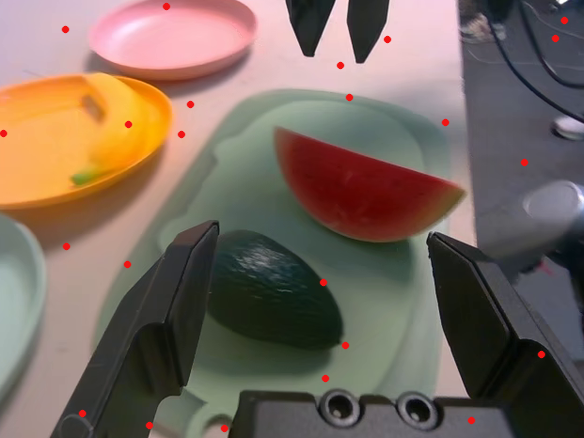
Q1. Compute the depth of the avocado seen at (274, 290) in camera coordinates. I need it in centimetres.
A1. 18.1

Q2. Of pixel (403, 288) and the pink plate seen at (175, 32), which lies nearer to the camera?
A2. pixel (403, 288)

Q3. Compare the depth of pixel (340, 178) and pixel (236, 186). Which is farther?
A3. pixel (236, 186)

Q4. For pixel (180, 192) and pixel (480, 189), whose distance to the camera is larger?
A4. pixel (480, 189)

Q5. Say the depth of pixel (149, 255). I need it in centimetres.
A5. 26.5

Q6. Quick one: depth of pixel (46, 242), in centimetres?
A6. 27.6

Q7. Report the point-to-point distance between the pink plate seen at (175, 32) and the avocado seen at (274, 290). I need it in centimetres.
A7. 41.9

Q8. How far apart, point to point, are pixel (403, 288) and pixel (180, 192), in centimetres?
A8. 18.7

